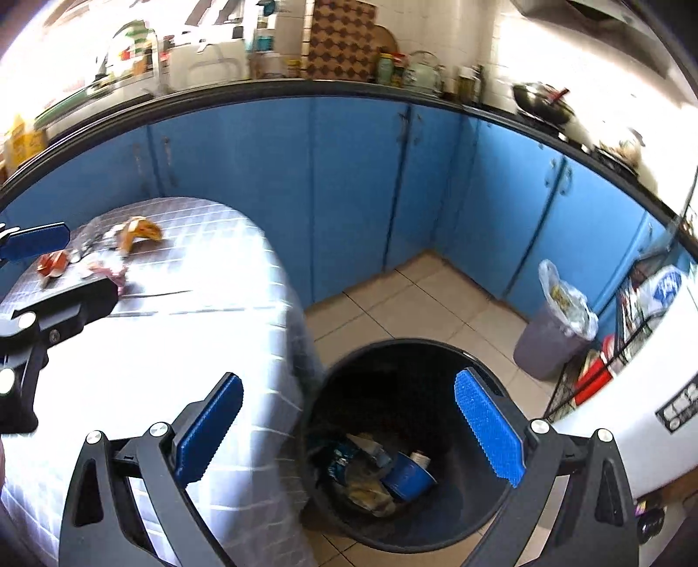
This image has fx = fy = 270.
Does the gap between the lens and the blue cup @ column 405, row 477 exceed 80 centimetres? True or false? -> false
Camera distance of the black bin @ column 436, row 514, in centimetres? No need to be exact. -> 26 centimetres
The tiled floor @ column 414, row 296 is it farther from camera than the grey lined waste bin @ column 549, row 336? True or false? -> true
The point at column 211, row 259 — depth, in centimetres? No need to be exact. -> 25 centimetres
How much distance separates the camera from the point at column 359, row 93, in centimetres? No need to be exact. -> 56 centimetres
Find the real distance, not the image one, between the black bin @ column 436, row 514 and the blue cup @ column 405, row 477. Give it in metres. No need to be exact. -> 0.08 metres
